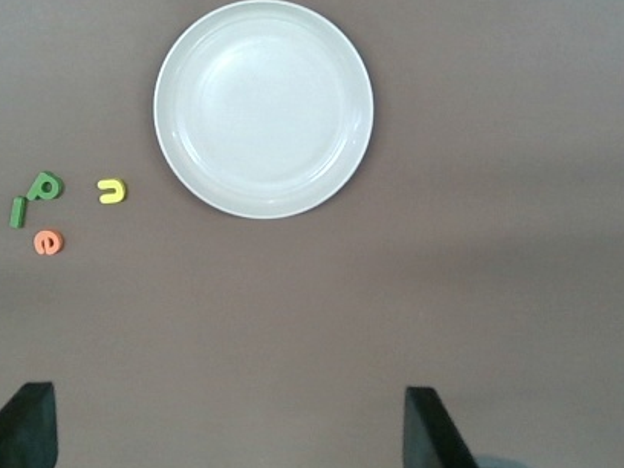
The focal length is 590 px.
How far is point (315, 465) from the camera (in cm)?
63.6
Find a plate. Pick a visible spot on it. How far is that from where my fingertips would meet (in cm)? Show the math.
Where the fingertips would meet: pixel (235, 399), depth: about 16.4 cm
Plate: pixel (262, 89), depth: about 55.3 cm
Ahead = object depth - fingertip depth = 55.3 - 16.4 = 38.9 cm
Right of the fingertips: about -0.1 cm
Down from the fingertips: about -14.8 cm
Distance = sqrt(ahead^2 + right^2 + down^2) = sqrt(38.9^2 + (-0.1)^2 + (-14.8)^2) = 41.6 cm
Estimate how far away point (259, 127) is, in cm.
56.0
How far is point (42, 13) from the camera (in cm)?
54.6
